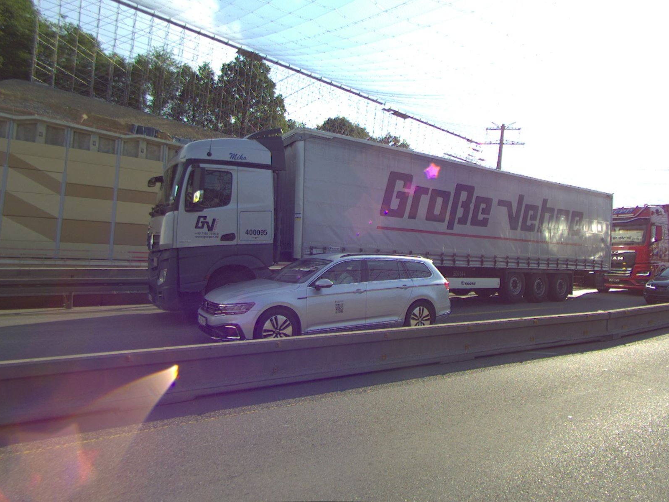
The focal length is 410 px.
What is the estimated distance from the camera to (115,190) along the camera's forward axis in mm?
46005

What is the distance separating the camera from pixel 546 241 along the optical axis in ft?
46.4

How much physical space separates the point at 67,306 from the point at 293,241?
18.2ft

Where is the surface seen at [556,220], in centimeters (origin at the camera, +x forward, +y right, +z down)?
(1453, 772, -103)

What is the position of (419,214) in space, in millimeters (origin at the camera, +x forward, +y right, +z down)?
(10973, 2246, -921)

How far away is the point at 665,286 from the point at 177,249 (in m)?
15.4

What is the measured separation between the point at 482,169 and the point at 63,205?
4518cm

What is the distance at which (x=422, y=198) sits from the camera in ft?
36.1

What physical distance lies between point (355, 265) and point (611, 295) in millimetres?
13410

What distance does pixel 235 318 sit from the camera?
6.07 meters

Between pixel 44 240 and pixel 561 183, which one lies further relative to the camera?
pixel 44 240

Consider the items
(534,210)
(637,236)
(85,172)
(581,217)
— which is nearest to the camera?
(534,210)

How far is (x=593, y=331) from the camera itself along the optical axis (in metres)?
7.70

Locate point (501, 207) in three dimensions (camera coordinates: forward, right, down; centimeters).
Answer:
(1282, 515, -130)

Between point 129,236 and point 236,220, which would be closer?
point 236,220

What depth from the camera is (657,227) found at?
17516mm

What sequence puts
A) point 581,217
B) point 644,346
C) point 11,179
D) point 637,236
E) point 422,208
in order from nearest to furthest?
point 644,346 → point 422,208 → point 581,217 → point 637,236 → point 11,179

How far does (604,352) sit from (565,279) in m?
9.23

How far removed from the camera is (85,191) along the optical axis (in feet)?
145

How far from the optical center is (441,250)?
11.4 meters

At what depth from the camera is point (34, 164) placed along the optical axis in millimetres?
42050

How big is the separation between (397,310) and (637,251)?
15.6 metres

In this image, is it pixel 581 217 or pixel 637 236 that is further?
pixel 637 236
